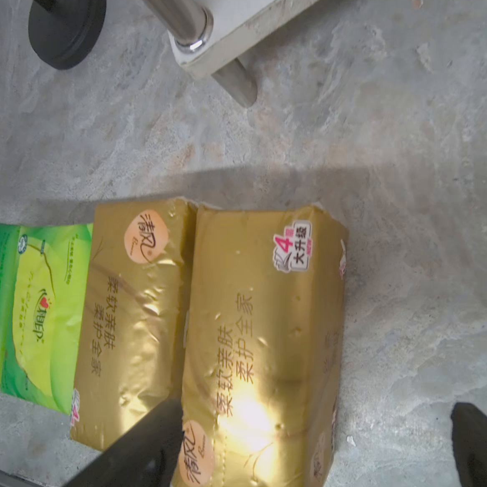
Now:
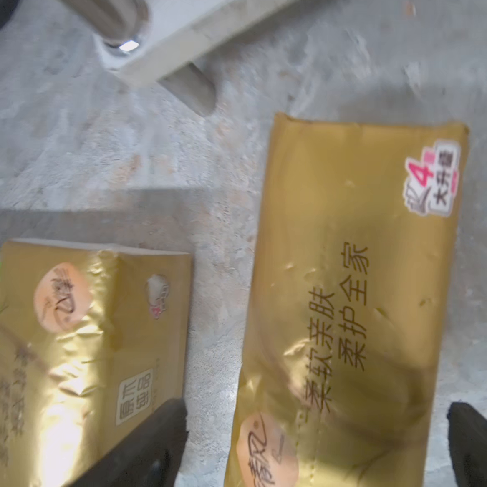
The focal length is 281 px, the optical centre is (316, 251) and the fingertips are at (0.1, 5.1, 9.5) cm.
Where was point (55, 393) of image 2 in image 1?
[140, 312]
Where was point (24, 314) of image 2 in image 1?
[116, 253]
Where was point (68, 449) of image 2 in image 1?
[148, 361]
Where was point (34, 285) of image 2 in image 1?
[124, 229]
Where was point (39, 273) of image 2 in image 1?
[127, 220]
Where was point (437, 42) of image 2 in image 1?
[442, 24]
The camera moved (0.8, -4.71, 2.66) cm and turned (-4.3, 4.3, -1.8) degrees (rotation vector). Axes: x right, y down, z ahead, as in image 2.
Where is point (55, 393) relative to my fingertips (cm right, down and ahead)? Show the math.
Match in image 1: (140, 312)
Lens distortion: small
Corrected for the turn = (140, 312) rotated by (4.3, -4.3, 1.8) degrees = (110, 287)
Parallax in y = 287 - 393 = -106 px
Pixels from centre = 287 - 251 = 36 px
Depth = (focal length * move down - pixels from centre * move ahead) / parallax = (281 * (-4.71) - 36 * 2.66) / (-106) = (-1323.51 - 95.76) / (-106) = -1419.27 / (-106) = 13.4 cm
Right of the camera: about -12.5 cm
Down from the camera: about 6.3 cm
From the fingertips = (right, down, depth) - fingertips = (-12.5, 6.3, 13.4) - (0.1, 5.1, 9.5) = (-12.6, 1.2, 3.9) cm
Between the fingers? no
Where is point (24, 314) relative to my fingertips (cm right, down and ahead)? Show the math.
Match in image 1: (116, 253)
Lens distortion: small
Corrected for the turn = (116, 253) rotated by (4.3, -4.3, 1.8) degrees = (82, 224)
Parallax in y = 224 - 314 = -90 px
Pixels from centre = 224 - 251 = -27 px
Depth = (focal length * move down - pixels from centre * move ahead) / parallax = (281 * (-4.71) - (-27) * 2.66) / (-90) = (-1323.51 - (-71.82)) / (-90) = -1251.69 / (-90) = 13.9 cm
Right of the camera: about -14.5 cm
Down from the camera: about 2.9 cm
From the fingertips = (right, down, depth) - fingertips = (-14.5, 2.9, 13.9) - (0.1, 5.1, 9.5) = (-14.6, -2.2, 4.4) cm
Between the fingers? no
